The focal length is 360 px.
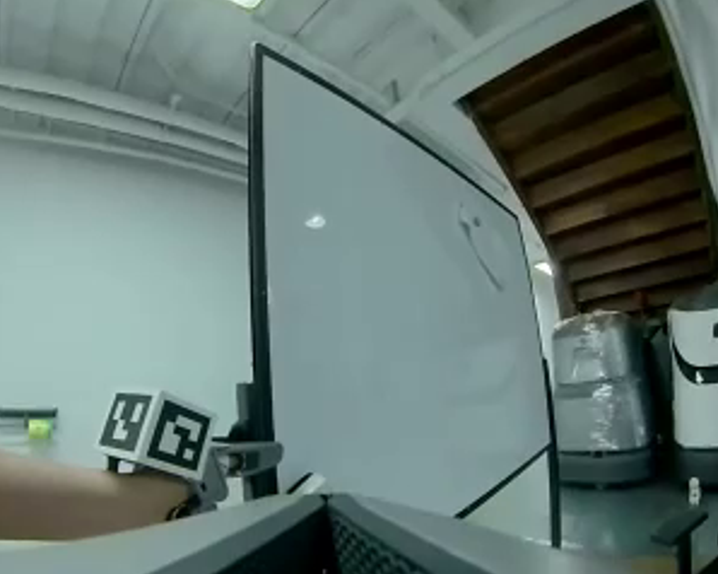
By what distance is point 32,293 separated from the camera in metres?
1.461

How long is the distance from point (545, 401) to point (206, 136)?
224.4 centimetres

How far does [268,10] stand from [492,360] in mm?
1873

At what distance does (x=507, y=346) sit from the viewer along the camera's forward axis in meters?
1.031

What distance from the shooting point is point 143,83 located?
1.815 metres

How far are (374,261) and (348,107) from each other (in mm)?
345

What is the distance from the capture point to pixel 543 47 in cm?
161.5

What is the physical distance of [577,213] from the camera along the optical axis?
249.8 centimetres

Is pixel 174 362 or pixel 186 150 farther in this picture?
pixel 186 150

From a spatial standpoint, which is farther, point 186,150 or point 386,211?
point 186,150

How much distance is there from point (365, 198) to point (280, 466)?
0.485 meters

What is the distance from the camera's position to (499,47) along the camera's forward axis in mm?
1635

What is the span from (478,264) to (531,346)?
42.9 cm

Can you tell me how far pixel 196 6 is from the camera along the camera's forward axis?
1.448 meters

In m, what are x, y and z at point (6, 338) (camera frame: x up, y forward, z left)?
(-0.220, 1.309, 1.725)

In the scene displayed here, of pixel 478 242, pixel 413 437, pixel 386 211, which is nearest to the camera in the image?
pixel 413 437

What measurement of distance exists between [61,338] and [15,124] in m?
1.353

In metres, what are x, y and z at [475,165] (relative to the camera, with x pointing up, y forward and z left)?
(0.938, 2.721, -0.900)

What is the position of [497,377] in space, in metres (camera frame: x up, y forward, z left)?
(-0.237, 0.931, -0.373)

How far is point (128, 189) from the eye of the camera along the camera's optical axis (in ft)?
6.523

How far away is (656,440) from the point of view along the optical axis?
1760 millimetres

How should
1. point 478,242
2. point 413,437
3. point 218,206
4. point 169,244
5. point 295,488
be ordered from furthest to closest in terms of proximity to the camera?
point 218,206
point 169,244
point 478,242
point 413,437
point 295,488
